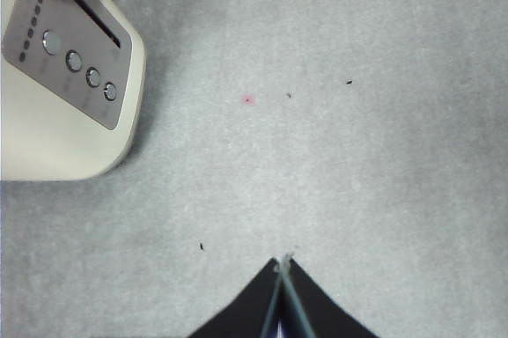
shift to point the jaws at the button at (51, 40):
0.141 meters to the left and 0.069 meters up
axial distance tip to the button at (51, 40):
0.139 meters
